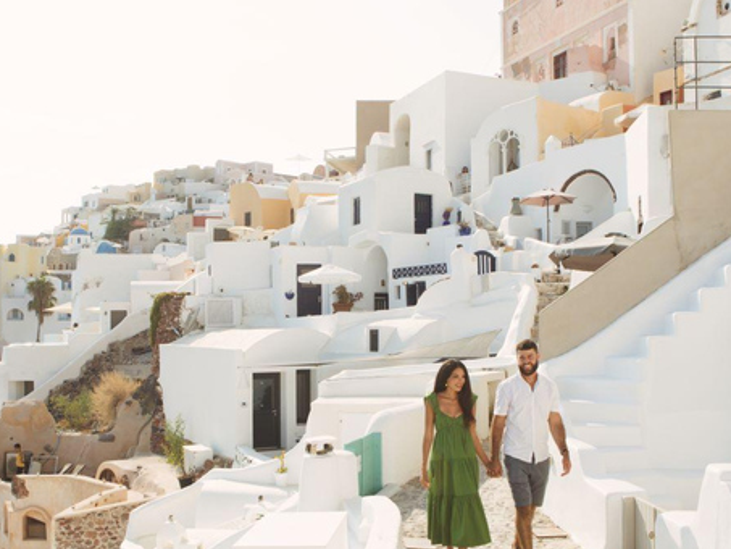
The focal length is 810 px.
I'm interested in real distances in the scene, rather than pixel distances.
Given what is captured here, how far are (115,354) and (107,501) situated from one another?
15.8 meters

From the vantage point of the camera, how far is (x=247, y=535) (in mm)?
5040

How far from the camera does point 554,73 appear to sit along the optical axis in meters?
38.3

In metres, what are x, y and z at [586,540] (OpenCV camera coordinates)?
(1.69, 2.04, 6.31)

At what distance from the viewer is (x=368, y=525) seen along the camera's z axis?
5934mm

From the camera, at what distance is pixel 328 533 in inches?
194

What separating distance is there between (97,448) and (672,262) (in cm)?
1884

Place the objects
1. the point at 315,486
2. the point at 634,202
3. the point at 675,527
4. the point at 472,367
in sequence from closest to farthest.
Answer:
the point at 675,527 < the point at 315,486 < the point at 472,367 < the point at 634,202

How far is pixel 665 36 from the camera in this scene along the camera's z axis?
110ft

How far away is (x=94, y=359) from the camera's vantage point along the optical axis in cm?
3081

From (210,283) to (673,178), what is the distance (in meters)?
20.6

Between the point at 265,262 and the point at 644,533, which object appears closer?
the point at 644,533

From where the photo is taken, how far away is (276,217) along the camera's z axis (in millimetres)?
41386

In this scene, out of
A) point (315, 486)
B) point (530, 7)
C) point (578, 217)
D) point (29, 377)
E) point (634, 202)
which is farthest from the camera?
point (530, 7)

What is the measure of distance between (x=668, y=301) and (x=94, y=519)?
35.7 ft

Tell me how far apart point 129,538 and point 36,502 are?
5831mm

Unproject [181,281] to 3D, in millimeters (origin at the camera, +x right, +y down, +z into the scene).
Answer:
(-7461, 296, 32388)

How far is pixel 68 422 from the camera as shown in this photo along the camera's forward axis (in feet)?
90.1

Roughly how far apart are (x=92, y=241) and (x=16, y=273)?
12.8m

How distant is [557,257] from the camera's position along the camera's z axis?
13.4m

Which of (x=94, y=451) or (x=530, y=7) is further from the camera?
(x=530, y=7)

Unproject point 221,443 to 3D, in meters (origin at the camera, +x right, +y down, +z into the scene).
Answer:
(-3.70, 4.33, 20.58)

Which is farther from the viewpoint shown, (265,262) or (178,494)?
(265,262)
